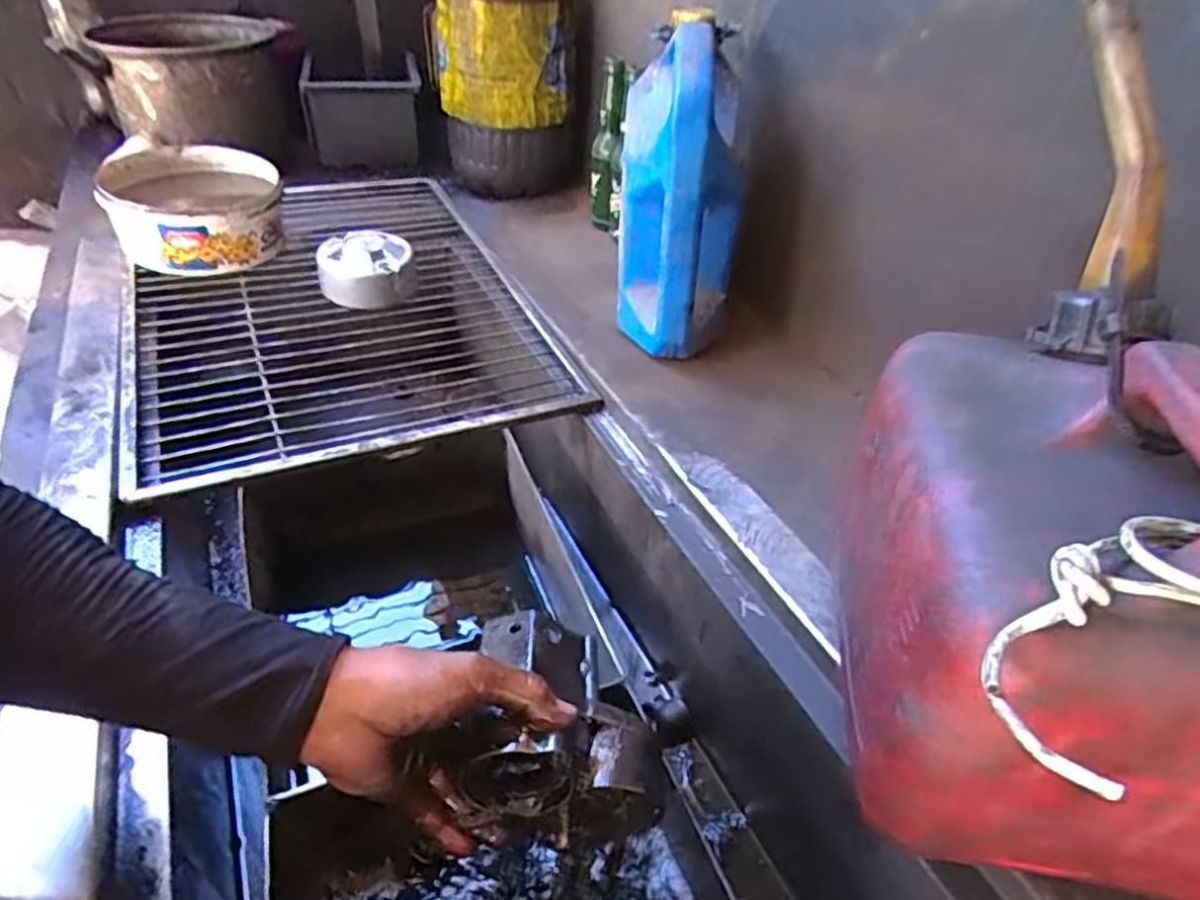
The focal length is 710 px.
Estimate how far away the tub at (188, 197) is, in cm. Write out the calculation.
Edge pixels: (94, 196), (282, 196)
Physical size ≈ 23.3 cm
Apparent size = 282 - 94 = 188 px
Distance from the camera = focal length × physical size / apparent size = 710 × 23.3 / 188 = 88.0 cm
